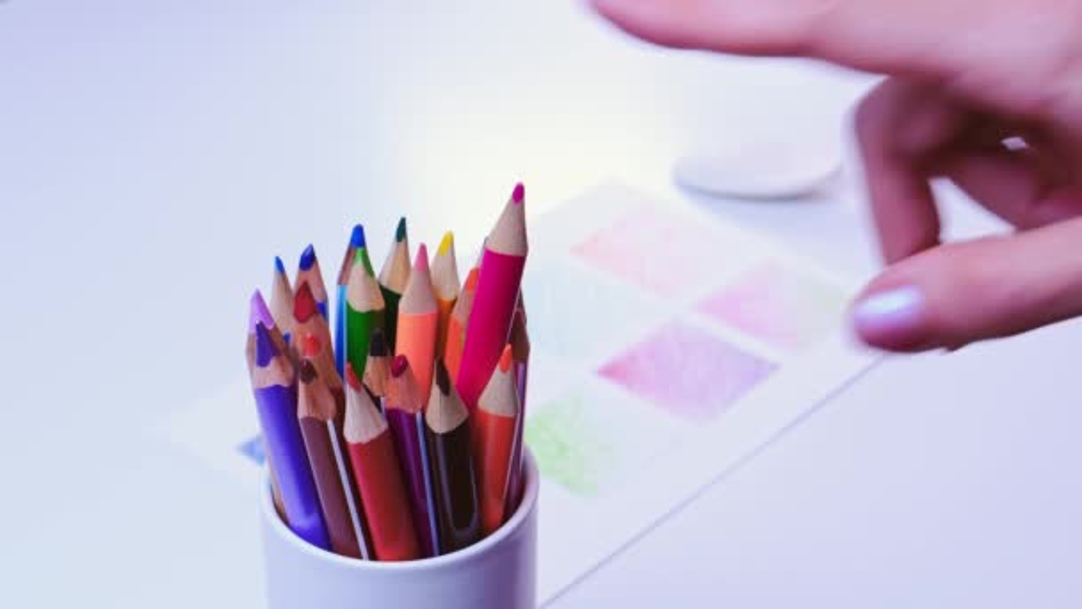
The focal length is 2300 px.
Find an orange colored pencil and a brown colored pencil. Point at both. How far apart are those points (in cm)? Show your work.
Orange colored pencil: at (378, 476), depth ~ 58.2 cm
Brown colored pencil: at (328, 463), depth ~ 58.6 cm
Gap in the image plane ~ 1.3 cm
Depth gap = 58.6 - 58.2 = 0.4 cm
Distance = sqrt(gap in the image plane**2 + depth gap**2) = sqrt(1.3**2 + 0.4**2) = 1.4 cm
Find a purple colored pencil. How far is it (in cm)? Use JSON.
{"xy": [285, 438], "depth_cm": 58.5}
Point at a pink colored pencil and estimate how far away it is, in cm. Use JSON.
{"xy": [493, 298], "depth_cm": 58.6}
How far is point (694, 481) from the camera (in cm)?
76.0
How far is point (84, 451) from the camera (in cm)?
75.4
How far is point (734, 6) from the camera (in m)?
0.580
